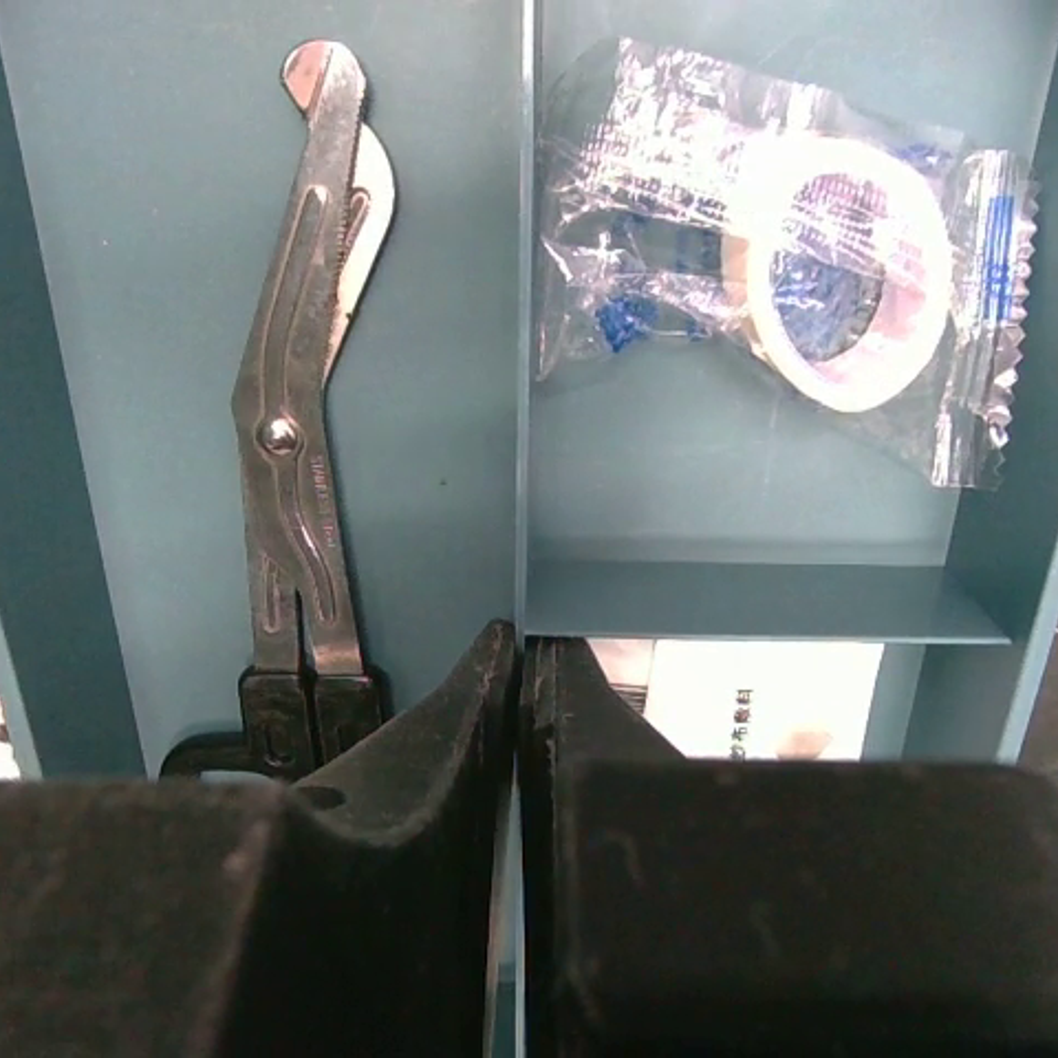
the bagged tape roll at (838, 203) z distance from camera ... 10.8cm
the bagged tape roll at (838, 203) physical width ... 3.1cm
